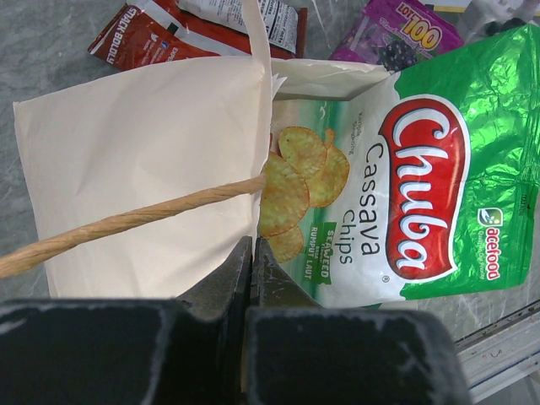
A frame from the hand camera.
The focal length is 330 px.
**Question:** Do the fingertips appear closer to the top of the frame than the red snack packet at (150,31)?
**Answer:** no

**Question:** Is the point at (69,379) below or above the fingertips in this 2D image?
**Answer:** below

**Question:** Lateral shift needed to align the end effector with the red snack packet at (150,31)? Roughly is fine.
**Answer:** left: 136 mm

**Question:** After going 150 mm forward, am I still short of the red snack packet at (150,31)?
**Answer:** yes

